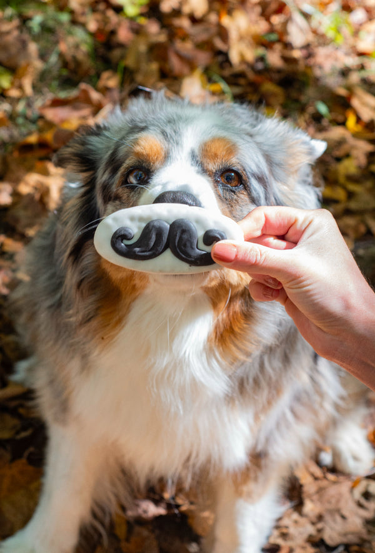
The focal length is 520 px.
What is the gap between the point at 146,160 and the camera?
2045mm

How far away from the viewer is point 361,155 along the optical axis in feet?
13.6

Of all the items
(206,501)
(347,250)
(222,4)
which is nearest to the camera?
(347,250)

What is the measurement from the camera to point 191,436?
7.66ft

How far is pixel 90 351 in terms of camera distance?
226 centimetres

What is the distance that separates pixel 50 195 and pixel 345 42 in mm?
3240

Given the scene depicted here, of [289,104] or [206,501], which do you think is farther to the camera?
[289,104]

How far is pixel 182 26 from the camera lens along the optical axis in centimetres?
467

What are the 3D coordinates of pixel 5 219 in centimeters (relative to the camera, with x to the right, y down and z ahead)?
(-131, -41, 375)

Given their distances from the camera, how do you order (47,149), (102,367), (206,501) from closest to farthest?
(102,367)
(206,501)
(47,149)

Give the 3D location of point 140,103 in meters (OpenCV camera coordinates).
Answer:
(-0.25, -0.93, 2.79)

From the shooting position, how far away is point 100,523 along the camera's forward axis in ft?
9.21

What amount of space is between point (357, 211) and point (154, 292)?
2547 mm

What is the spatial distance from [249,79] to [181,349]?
3319 mm

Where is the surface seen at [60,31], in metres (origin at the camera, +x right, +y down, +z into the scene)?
(-1.10, -2.11, 4.47)

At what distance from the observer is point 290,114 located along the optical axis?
4.52 metres

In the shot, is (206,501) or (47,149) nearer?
(206,501)

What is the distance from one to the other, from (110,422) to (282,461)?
927mm

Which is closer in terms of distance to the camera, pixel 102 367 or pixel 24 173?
pixel 102 367

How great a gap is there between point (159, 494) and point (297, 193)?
6.06 feet

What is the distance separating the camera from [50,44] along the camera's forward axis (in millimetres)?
4453

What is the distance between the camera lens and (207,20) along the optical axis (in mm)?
4777

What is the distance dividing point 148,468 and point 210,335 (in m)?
0.87
